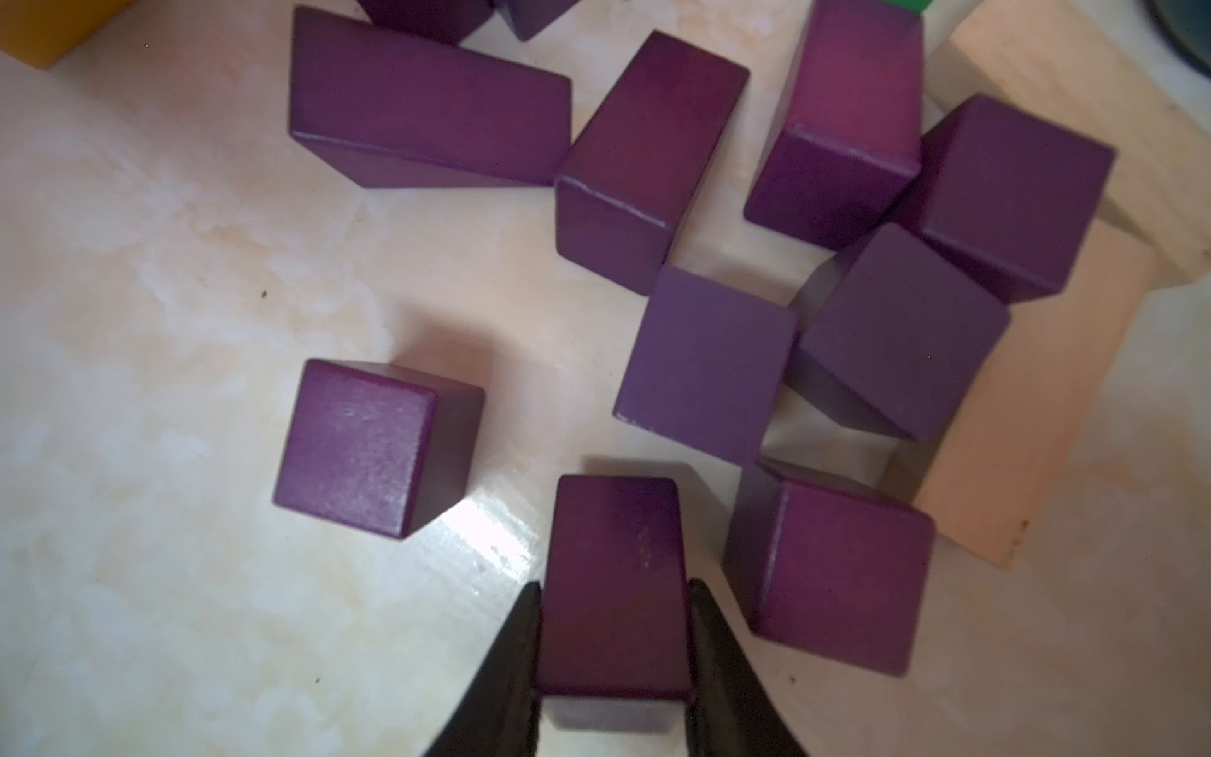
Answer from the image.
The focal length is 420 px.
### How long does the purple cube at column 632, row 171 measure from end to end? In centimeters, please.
Roughly 6.2 cm.

